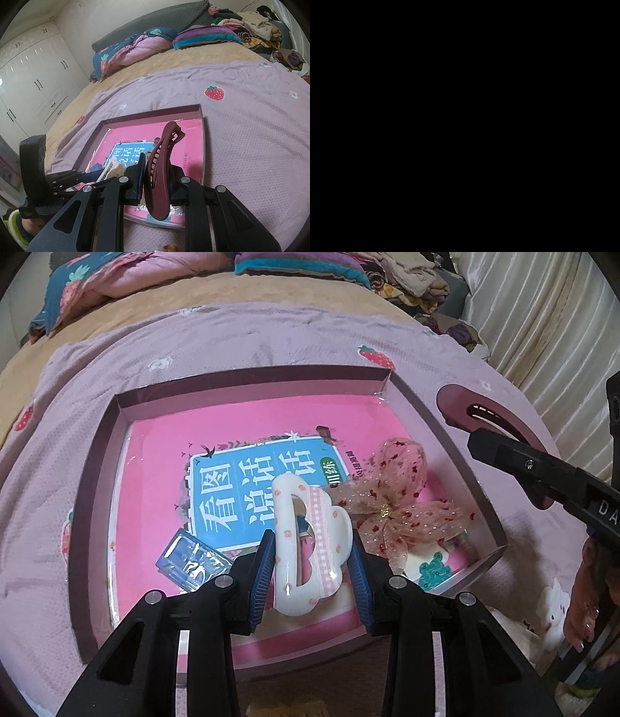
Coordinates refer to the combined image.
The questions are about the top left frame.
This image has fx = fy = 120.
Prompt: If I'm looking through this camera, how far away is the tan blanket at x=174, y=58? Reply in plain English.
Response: About 688 millimetres.

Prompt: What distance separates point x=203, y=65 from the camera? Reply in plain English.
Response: Approximately 439 millimetres.

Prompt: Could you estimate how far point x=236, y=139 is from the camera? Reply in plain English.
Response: 177 millimetres or so.

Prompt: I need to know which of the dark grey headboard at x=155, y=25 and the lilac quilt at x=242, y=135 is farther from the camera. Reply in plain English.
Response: The dark grey headboard is more distant.

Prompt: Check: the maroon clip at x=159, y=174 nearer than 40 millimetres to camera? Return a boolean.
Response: False

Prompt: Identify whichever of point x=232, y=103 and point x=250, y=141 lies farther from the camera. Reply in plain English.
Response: Looks like point x=232, y=103.

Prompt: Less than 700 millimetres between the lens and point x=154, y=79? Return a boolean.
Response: True

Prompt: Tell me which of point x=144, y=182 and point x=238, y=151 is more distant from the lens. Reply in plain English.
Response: That would be point x=238, y=151.

